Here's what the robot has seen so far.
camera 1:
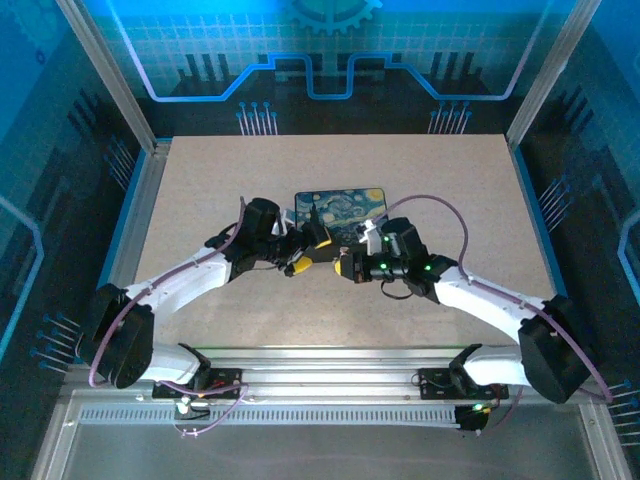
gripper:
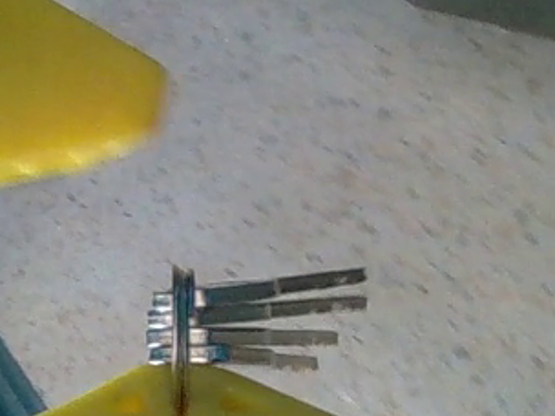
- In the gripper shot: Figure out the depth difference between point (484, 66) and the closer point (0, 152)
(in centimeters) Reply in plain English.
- Compared with point (0, 152), point (484, 66) is farther from the lens by 7.5 cm.
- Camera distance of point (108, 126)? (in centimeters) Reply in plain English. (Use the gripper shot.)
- Along the camera's viewing axis, point (108, 126) is 14.4 cm out.
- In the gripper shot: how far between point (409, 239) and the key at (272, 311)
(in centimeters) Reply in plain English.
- The distance separating point (409, 239) and the key at (272, 311) is roughly 12.8 cm.
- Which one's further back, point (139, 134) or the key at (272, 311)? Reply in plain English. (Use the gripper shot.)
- Seen from the camera, of point (139, 134) and the key at (272, 311) the further one is point (139, 134).
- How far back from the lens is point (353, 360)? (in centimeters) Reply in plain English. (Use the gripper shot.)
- Point (353, 360) has a depth from the camera of 23.6 cm.
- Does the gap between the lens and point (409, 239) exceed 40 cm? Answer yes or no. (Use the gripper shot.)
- No
